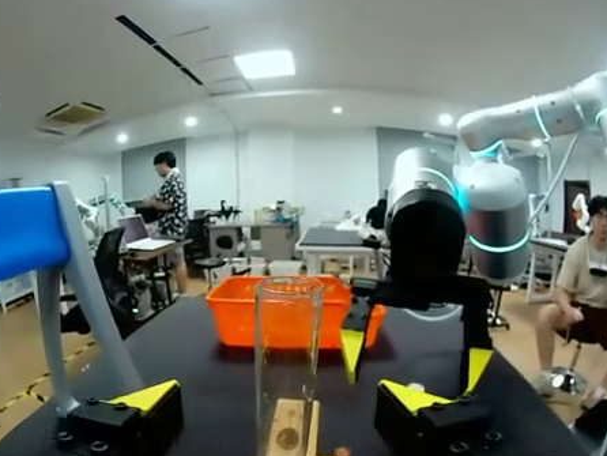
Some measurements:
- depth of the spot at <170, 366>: 0.37 m
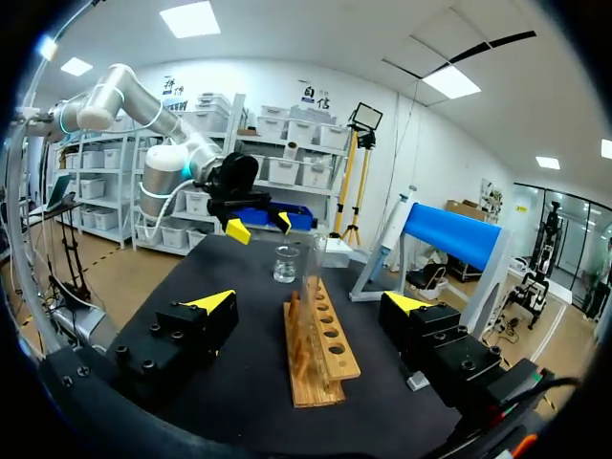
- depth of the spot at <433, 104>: 2.29 m
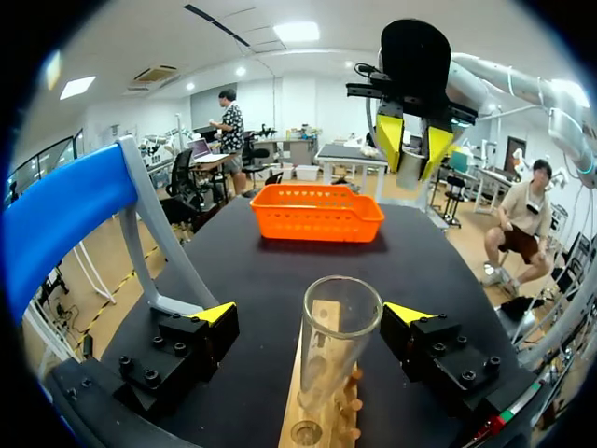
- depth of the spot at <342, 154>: 1.72 m
